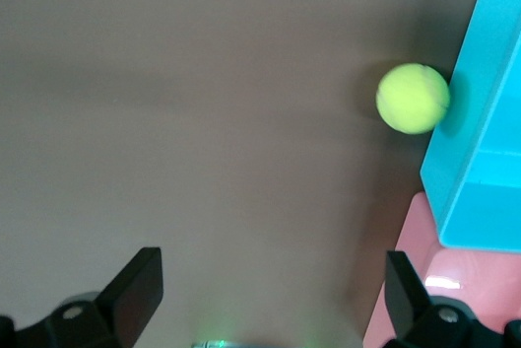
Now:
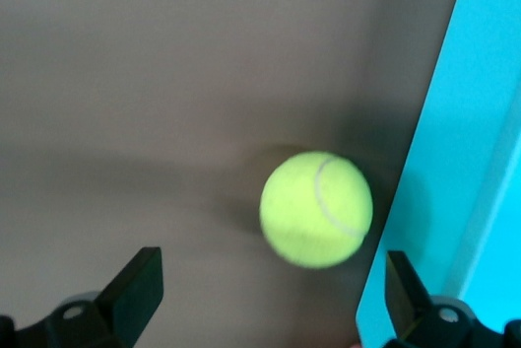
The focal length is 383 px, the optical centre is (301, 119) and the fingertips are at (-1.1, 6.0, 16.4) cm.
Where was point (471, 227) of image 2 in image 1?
[486, 108]
